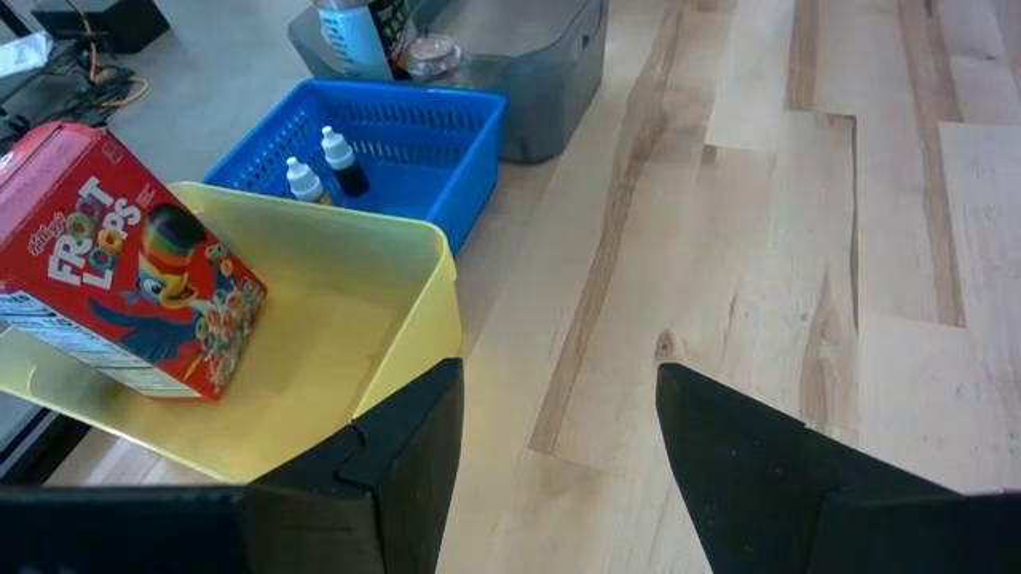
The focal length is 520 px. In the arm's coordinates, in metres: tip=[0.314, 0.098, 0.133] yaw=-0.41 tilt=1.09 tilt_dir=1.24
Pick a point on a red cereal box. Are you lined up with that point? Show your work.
Red cereal box: at (125, 286)
Where the gripper would land if lowered vertically: (589, 555)
Gap right in the picture ≈ -0.185 m
Gap up in the picture ≈ 0.090 m
Picture right, in the arm's axes = (cos(yaw), sin(yaw)) = (cos(-0.41), sin(-0.41)) = (0.917, -0.399)
Picture up, in the arm's axes = (-sin(yaw), cos(yaw)) = (0.399, 0.917)
Move = gap right × picture right + gap up × picture up = -0.185 × (0.917, -0.399) + 0.090 × (0.399, 0.917) = (-0.134, 0.156) m
New position = tip + move = (0.314, 0.098) + (-0.134, 0.156) = (0.180, 0.254) m
Length of the move = √((-0.134)² + 0.156²) = 0.206 m
Lined up (within 0.02 m)? 0.206 ≥ 0.02, so no
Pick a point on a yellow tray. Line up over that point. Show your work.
Yellow tray: at (359, 321)
Where the gripper would land if lowered vertically: (589, 555)
Gap right in the picture ≈ -0.115 m
Gap up in the picture ≈ 0.122 m
Picture right, in the arm's axes = (cos(yaw), sin(yaw)) = (cos(-0.41), sin(-0.41)) = (0.917, -0.399)
Picture up, in the arm's axes = (-sin(yaw), cos(yaw)) = (0.399, 0.917)
Move = gap right × picture right + gap up × picture up = -0.115 × (0.917, -0.399) + 0.122 × (0.399, 0.917) = (-0.057, 0.158) m
New position = tip + move = (0.314, 0.098) + (-0.057, 0.158) = (0.257, 0.256) m
Length of the move = √((-0.057)² + 0.158²) = 0.168 m
Lined up before the move (within 0.02 m)? 0.168 ≥ 0.02, so no
